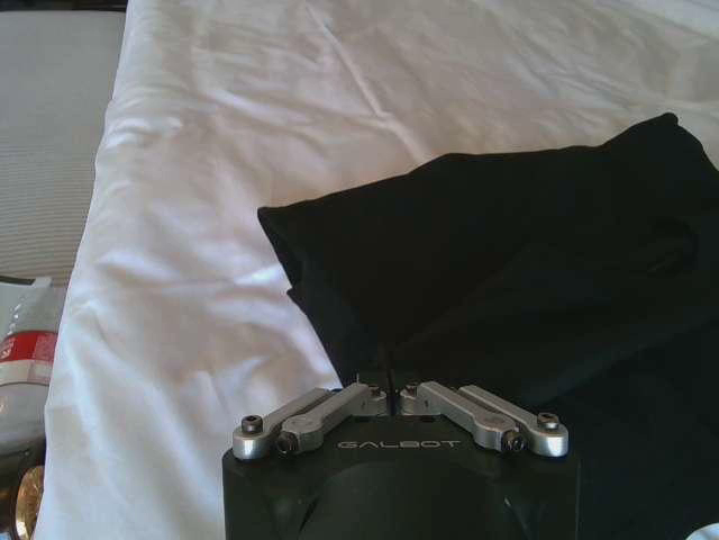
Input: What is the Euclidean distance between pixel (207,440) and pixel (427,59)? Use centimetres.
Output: The segment joining pixel (207,440) and pixel (427,59) has a length of 63.9 centimetres.
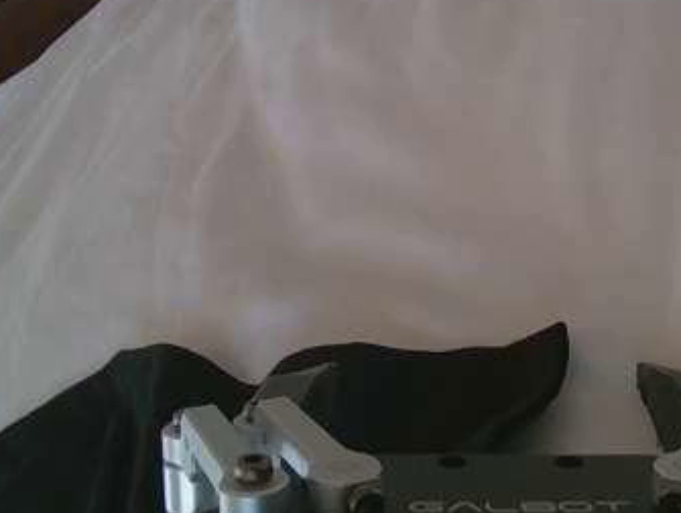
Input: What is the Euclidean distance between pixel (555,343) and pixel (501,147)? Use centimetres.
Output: The segment joining pixel (555,343) and pixel (501,147) has a length of 9.2 centimetres.
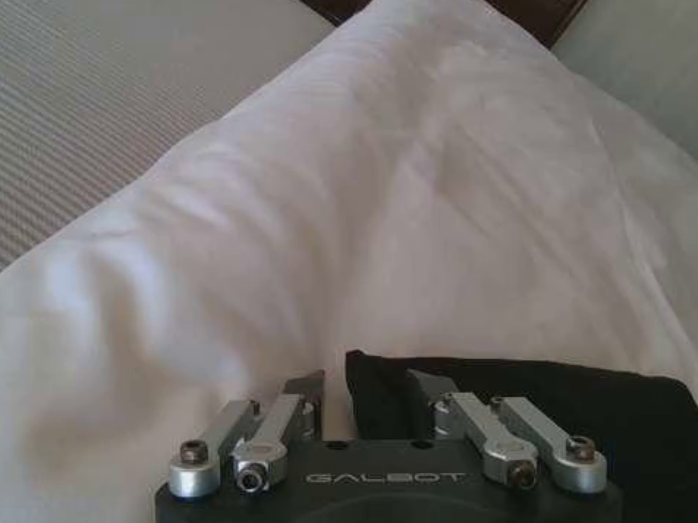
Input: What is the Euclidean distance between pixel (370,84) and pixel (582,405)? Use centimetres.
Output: The segment joining pixel (370,84) and pixel (582,405) has a length of 30.8 centimetres.
